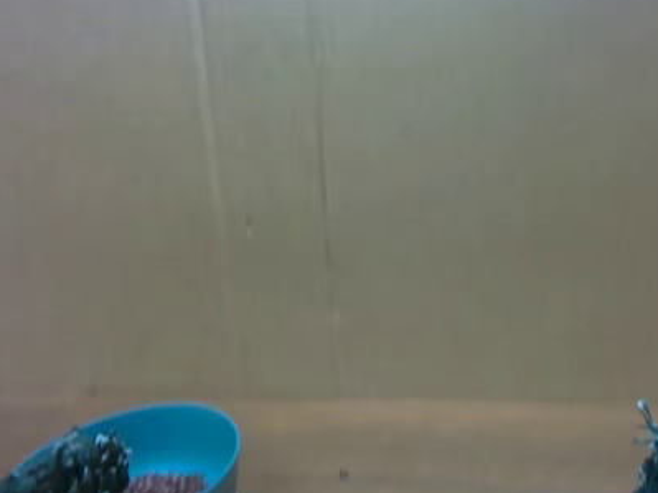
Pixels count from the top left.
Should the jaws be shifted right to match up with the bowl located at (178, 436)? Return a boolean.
false
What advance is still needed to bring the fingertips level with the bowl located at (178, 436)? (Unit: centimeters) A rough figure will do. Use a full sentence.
In the gripper's forward direction, the gap from the tips to the bowl located at (178, 436) measures 29 cm.
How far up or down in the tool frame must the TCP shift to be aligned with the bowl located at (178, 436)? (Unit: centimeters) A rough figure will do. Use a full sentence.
The gripper's vertical error to the bowl located at (178, 436), expressed in its own frame, is 26 cm down.
